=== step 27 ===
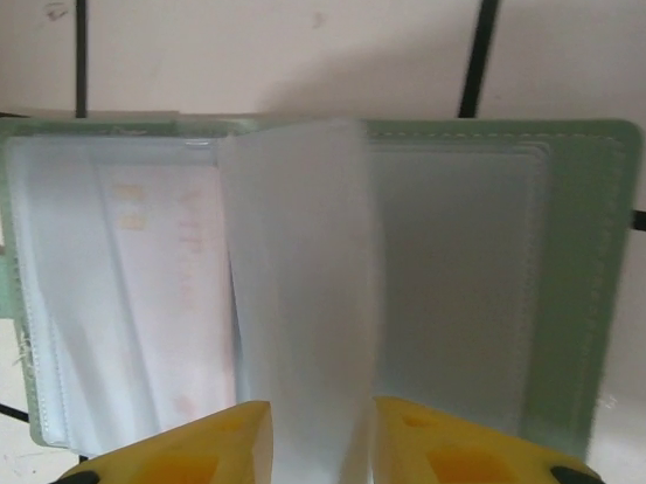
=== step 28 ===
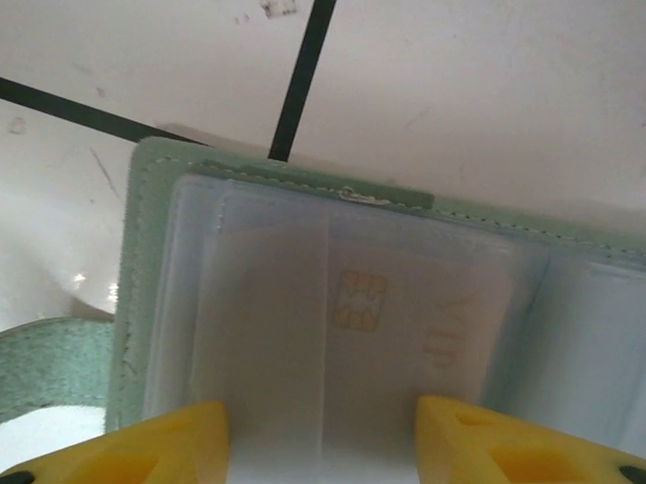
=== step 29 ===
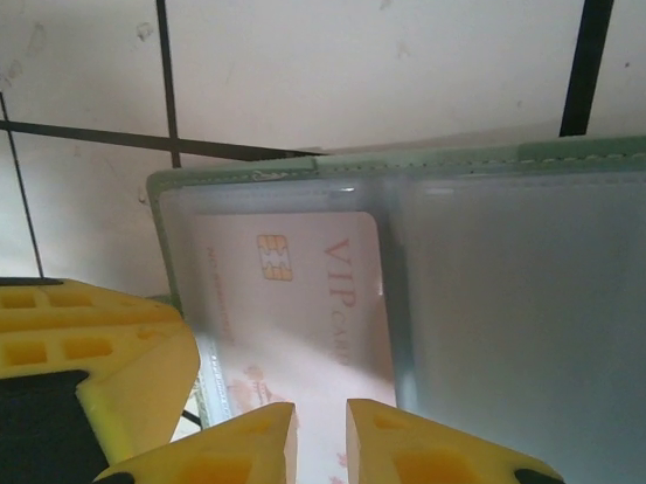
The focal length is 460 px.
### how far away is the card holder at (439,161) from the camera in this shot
90 millimetres

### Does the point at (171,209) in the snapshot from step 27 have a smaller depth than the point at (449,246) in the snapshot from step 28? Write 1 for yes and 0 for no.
0

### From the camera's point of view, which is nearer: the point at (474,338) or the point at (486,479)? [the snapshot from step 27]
The point at (486,479)

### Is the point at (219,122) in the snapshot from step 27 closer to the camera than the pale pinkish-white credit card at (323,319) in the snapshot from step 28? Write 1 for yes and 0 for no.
0

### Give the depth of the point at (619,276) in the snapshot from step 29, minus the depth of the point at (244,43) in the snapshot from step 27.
-34 millimetres

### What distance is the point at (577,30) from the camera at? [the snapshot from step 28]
85 millimetres

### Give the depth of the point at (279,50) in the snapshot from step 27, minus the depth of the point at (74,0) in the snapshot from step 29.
-30 millimetres

